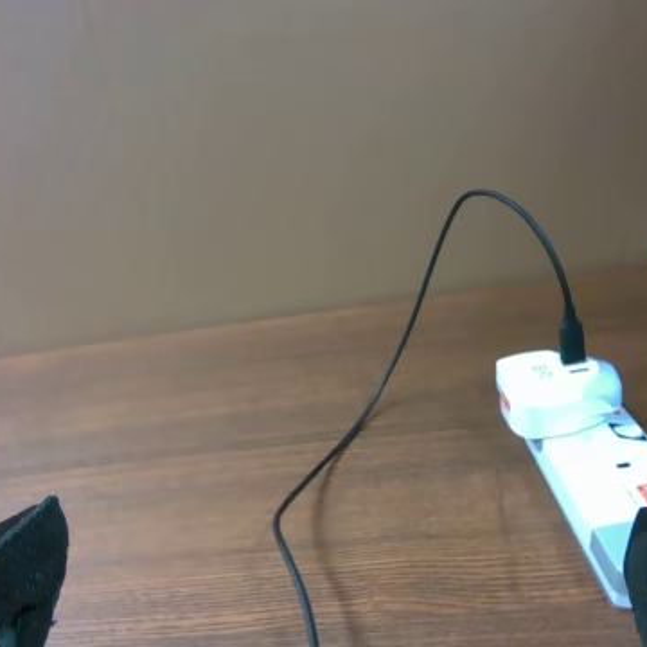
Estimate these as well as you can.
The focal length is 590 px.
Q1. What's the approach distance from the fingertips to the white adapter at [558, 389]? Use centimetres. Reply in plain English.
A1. Along the tool axis, the white adapter at [558, 389] sits beyond the tool tip by 22.5 cm.

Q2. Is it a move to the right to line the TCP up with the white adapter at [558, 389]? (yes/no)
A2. yes

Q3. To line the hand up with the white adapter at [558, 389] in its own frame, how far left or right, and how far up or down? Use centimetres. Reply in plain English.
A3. The alignment correction needed for the white adapter at [558, 389] in gripper coordinates is 12.3 cm to the right and 10.7 cm down.

